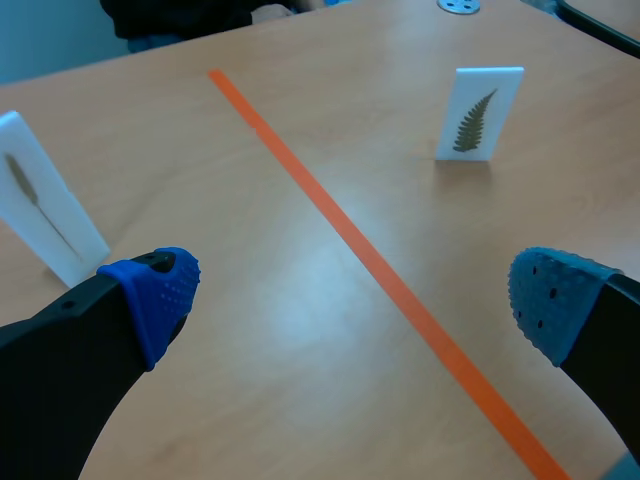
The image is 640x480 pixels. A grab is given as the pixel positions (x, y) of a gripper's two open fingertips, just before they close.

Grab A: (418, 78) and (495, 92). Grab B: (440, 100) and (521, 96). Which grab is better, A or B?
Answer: B

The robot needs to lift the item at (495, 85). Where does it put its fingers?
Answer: [[438, 98], [523, 97]]

